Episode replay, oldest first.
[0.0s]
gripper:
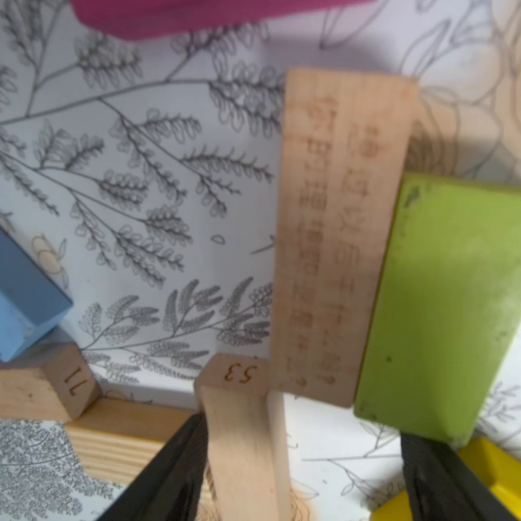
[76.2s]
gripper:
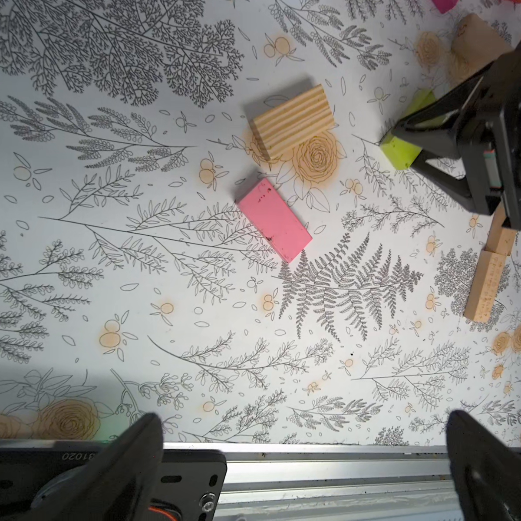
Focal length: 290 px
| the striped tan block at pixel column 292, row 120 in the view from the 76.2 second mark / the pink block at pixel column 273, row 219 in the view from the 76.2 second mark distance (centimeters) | 6.9 |
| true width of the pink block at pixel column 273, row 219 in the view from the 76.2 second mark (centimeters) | 2.8 |
